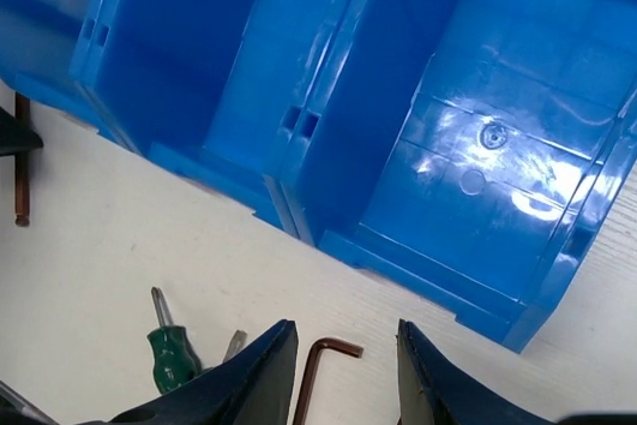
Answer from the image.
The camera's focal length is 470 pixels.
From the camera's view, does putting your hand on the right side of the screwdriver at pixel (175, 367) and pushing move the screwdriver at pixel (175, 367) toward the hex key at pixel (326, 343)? No
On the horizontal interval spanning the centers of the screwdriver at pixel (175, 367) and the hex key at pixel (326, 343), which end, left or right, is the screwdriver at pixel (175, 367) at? Left
